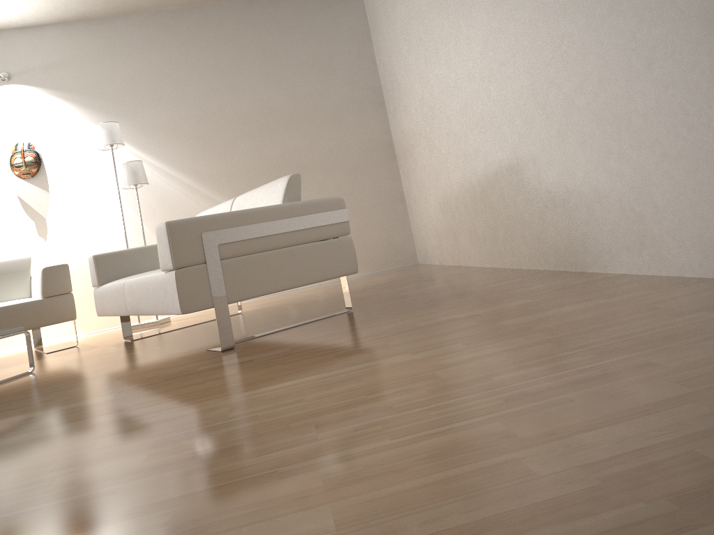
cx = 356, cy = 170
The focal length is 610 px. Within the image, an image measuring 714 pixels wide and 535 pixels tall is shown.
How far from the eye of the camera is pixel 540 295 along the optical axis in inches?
92.3

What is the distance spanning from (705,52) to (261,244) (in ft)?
6.09

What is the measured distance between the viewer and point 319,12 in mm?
5946

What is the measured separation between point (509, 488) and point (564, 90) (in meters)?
2.13

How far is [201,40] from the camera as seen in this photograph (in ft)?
18.8

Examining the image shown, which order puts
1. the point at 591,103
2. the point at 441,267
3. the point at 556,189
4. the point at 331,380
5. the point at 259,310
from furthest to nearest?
the point at 441,267 → the point at 259,310 → the point at 556,189 → the point at 591,103 → the point at 331,380

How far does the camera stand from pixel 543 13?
2709 millimetres

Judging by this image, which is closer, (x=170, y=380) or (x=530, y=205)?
(x=170, y=380)

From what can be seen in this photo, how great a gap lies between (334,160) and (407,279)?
1829 mm

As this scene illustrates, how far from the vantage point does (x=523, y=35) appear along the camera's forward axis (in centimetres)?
292

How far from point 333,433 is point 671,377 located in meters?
0.62

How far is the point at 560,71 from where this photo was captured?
265cm

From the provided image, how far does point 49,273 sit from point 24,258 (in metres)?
0.70

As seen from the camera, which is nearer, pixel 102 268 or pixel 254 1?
pixel 102 268

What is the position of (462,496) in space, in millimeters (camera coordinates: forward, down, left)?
(791, 423, -137)

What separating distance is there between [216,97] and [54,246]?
192 cm

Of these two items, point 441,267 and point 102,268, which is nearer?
point 102,268

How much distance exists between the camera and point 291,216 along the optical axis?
2845 millimetres

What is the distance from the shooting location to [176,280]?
2.50 meters

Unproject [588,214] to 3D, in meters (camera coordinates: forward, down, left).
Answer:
(2.64, 0.19, -1.00)

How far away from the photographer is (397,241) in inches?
226

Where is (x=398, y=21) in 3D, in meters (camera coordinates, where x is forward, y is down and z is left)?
(4.97, -1.21, -0.34)

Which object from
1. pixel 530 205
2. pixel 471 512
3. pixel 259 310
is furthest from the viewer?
pixel 259 310
